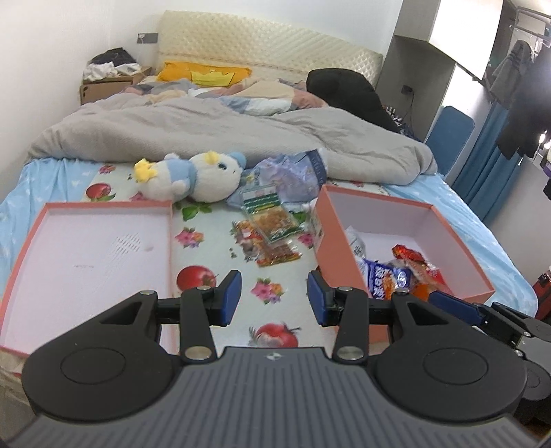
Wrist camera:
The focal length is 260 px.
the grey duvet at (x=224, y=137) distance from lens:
70 centimeters
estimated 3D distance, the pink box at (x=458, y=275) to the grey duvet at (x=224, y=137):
71 centimeters
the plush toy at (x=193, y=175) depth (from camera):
52 centimeters
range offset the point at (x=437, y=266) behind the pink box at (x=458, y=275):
7 centimeters
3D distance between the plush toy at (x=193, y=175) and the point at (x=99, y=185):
27 centimeters
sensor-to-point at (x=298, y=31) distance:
159 centimeters
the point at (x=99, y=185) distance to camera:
53 centimeters
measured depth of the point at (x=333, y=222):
46 centimeters
